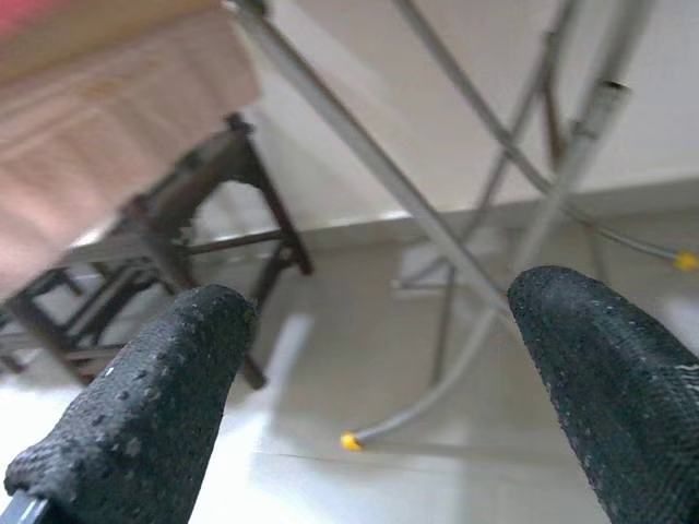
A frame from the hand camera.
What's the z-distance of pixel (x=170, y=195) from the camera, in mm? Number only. 861
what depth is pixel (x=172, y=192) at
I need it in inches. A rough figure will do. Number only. 34
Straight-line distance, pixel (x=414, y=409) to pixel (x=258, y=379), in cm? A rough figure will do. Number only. 40
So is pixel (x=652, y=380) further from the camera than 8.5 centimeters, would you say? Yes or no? no
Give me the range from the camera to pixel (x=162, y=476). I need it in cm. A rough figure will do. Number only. 6
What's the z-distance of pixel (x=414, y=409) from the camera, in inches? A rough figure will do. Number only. 29
